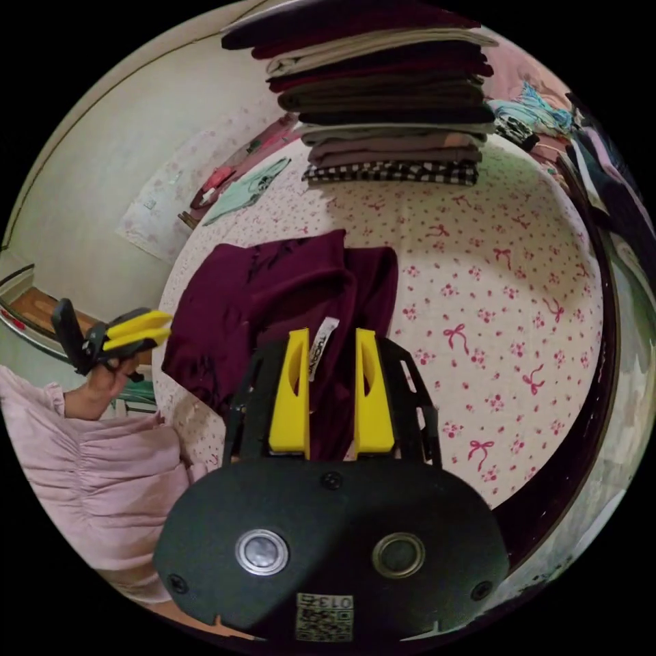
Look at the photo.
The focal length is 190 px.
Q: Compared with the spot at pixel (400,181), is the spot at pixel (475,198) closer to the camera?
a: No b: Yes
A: b
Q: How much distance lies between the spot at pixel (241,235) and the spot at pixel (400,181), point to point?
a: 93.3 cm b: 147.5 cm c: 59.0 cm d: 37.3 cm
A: d
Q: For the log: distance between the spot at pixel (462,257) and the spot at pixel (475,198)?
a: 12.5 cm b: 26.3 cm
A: a
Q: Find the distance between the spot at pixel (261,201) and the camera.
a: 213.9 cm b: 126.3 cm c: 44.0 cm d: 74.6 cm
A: c
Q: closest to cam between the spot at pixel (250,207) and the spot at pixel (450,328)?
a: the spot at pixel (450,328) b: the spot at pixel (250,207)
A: a
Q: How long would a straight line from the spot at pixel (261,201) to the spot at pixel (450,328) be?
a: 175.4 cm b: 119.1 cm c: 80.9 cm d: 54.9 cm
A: d
